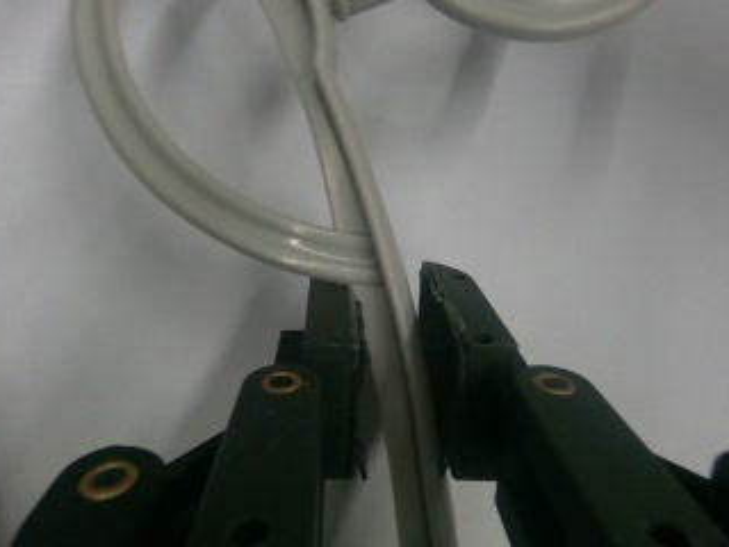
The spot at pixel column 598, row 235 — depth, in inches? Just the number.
6.7
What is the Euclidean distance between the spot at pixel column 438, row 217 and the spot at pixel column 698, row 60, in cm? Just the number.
13.7
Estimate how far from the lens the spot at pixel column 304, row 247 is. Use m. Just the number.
0.094
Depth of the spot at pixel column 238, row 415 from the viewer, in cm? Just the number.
6.5
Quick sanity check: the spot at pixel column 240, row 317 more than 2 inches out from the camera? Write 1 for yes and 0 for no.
1
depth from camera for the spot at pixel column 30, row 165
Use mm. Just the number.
137
